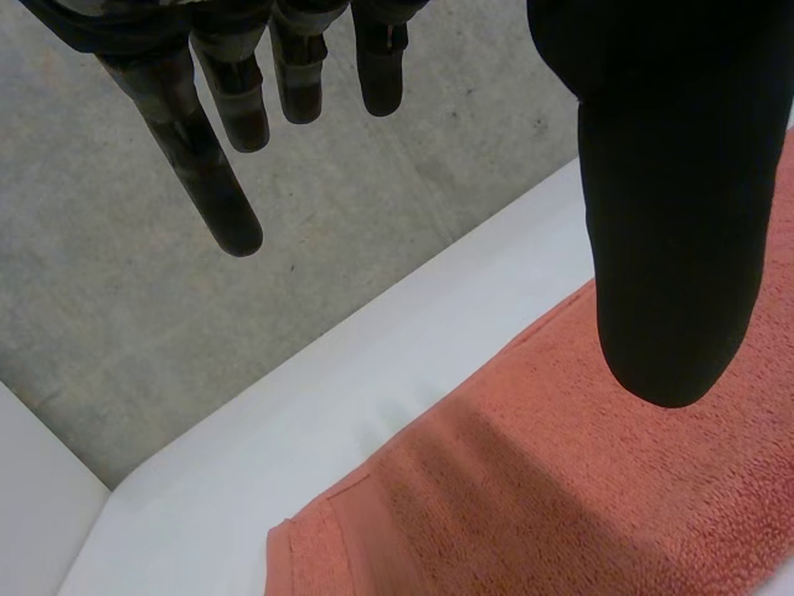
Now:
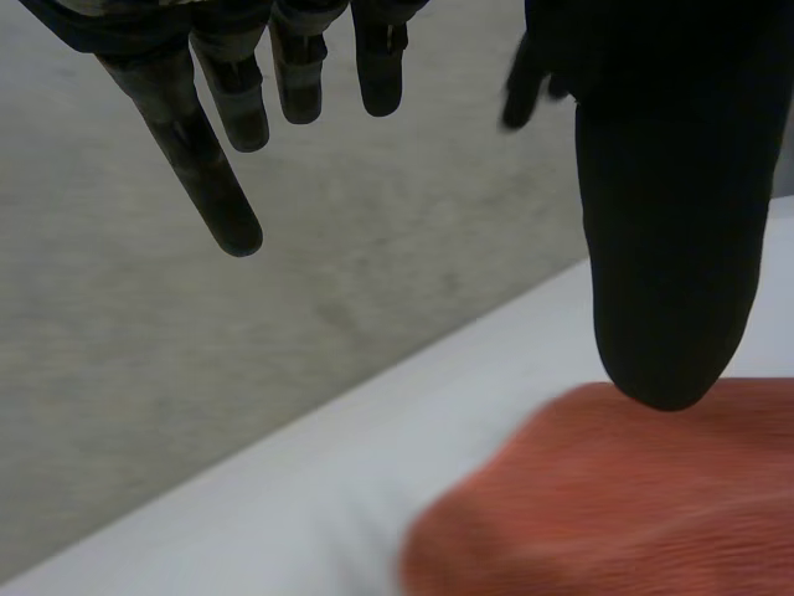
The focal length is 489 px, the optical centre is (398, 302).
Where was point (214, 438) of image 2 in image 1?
[342, 294]
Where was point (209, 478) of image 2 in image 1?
[346, 326]
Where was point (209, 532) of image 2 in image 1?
[368, 353]
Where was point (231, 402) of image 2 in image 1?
[352, 261]
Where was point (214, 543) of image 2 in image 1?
[377, 357]
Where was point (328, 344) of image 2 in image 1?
[431, 199]
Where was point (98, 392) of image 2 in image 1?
[241, 262]
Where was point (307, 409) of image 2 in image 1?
[419, 261]
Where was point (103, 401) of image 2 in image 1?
[246, 269]
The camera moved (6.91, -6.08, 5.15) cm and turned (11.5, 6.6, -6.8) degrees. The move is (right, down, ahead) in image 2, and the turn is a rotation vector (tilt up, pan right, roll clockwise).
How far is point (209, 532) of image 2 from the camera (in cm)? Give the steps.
Match in image 1: (368, 353)
Lens distortion: small
With the camera's turn undone = (368, 353) rotated by (-11.5, -6.6, 6.8) degrees = (296, 449)
Parallax in x = 296 - 209 = 87 px
Pixels from centre = 296 - 398 = -102 px
Depth = (focal length * move right - pixels from centre * move ahead) / parallax = (489 * 6.91 - (-102) * 5.15) / 87 = (3378.99 - (-525.3)) / 87 = 3904.29 / 87 = 44.9 cm
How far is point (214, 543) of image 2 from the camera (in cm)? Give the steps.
Match in image 1: (377, 357)
Lens distortion: small
With the camera's turn undone = (377, 357) rotated by (-11.5, -6.6, 6.8) degrees = (305, 455)
Parallax in x = 305 - 214 = 91 px
Pixels from centre = 305 - 398 = -93 px
Depth = (focal length * move right - pixels from centre * move ahead) / parallax = (489 * 6.91 - (-93) * 5.15) / 91 = (3378.99 - (-478.95)) / 91 = 3857.94 / 91 = 42.4 cm
